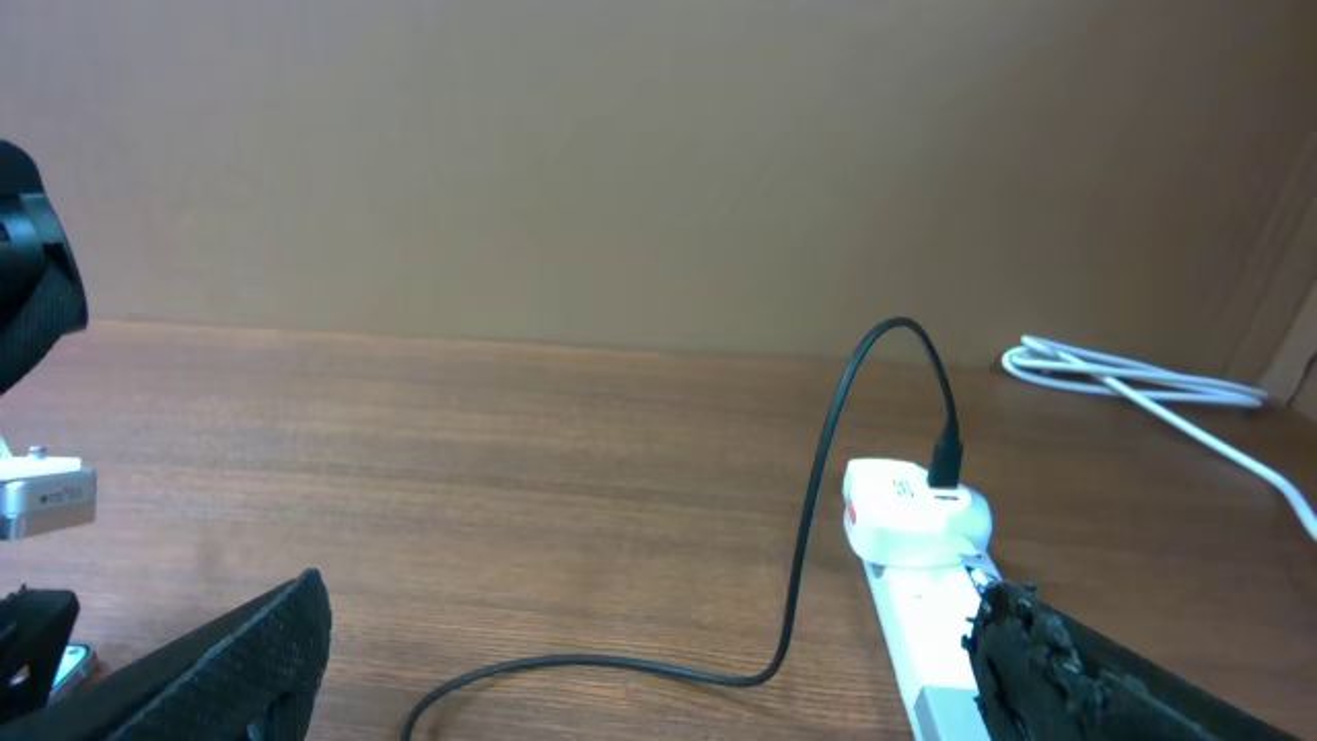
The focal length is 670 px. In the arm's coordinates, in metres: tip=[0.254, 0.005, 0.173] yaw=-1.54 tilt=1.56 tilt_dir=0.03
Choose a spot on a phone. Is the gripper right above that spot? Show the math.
Phone: at (79, 667)
Where the gripper would land: below the picture
Error right in the picture ≈ -0.245 m
Error up in the picture ≈ 0.134 m
Picture right, in the arm's axes = (cos(yaw), sin(yaw)) = (cos(-1.54), sin(-1.54)) = (0.031, -1.000)
Picture up, in the arm's axes = (-sin(yaw), cos(yaw)) = (1.000, 0.031)
Move = error right × picture right + error up × picture up = -0.245 × (0.031, -1.000) + 0.134 × (1.000, 0.031) = (0.126, 0.249) m
New position = tip + move = (0.254, 0.005) + (0.126, 0.249) = (0.380, 0.254) m
Distance to move = √(0.126² + 0.249²) = 0.279 m
Lined up (within 0.02 m)? 0.279 ≥ 0.02, so no
